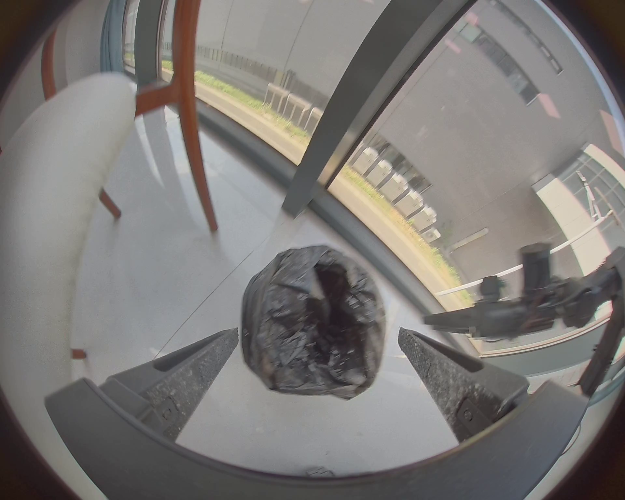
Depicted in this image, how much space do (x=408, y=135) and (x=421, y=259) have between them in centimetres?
44.2

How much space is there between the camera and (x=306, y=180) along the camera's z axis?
0.430 m

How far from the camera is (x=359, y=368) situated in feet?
0.758

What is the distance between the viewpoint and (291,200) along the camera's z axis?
1.681 feet

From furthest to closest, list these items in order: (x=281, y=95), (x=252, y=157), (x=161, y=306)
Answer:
(x=252, y=157) → (x=281, y=95) → (x=161, y=306)

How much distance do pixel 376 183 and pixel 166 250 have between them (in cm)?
65.3

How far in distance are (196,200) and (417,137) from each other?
0.660m

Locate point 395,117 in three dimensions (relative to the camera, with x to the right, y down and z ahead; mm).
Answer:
(212, -337, 333)

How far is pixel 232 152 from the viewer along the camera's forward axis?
0.579m

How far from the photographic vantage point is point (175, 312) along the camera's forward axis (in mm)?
337

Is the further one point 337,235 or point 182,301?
point 337,235

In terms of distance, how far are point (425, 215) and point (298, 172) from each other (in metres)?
0.411

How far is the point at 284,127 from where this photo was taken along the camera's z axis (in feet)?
1.668

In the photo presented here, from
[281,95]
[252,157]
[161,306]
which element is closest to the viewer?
[161,306]

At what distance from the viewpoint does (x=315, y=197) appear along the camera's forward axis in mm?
578

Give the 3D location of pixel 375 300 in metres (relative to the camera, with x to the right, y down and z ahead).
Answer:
(0.112, 0.090, 0.283)

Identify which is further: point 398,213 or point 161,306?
point 398,213

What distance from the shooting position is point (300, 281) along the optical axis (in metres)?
0.232

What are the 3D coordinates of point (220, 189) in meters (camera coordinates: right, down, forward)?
(-0.305, -0.201, 0.505)

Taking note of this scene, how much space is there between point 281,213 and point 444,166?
1.676ft

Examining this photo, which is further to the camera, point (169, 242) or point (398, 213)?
point (398, 213)

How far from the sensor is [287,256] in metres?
0.262

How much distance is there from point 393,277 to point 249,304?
55.8 cm
